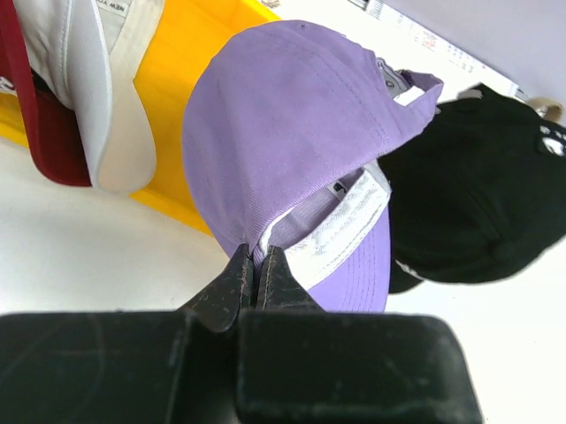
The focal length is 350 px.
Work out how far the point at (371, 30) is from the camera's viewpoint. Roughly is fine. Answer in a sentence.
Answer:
The estimated depth of the point at (371, 30) from the camera is 0.50 meters.
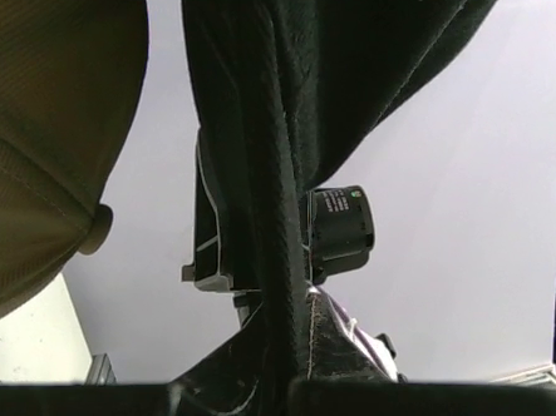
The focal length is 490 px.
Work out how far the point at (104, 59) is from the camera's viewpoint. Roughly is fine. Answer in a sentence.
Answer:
The estimated depth of the point at (104, 59) from the camera is 0.12 meters.
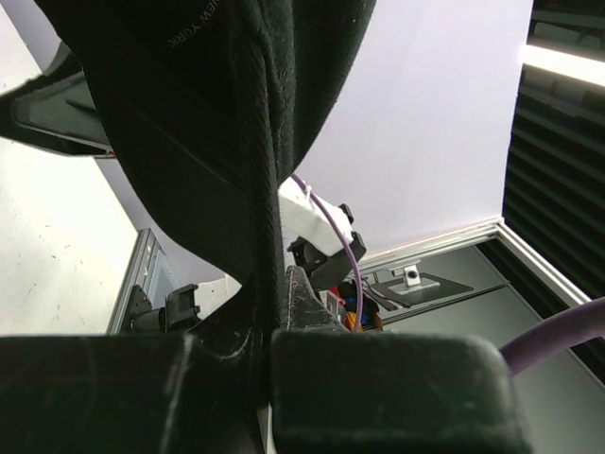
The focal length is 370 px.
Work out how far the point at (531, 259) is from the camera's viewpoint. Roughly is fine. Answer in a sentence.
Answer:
The estimated depth of the point at (531, 259) from the camera is 0.95 meters.
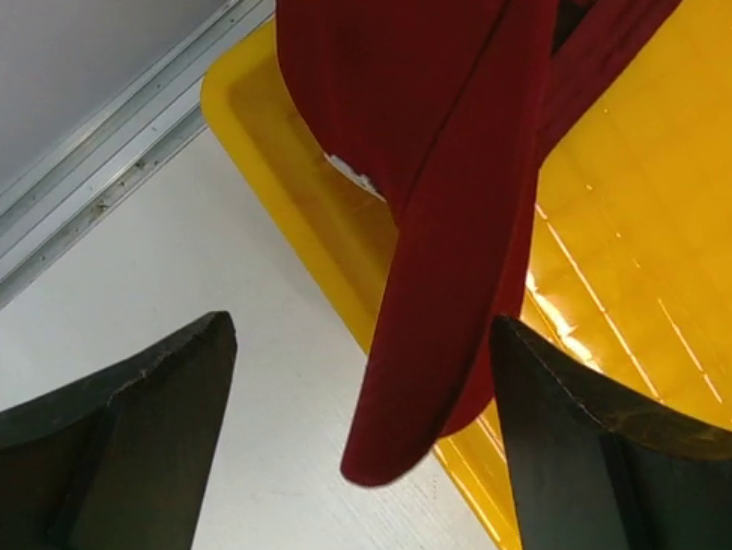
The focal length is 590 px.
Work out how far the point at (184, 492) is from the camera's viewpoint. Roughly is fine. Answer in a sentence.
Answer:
The estimated depth of the point at (184, 492) from the camera is 0.12 meters.
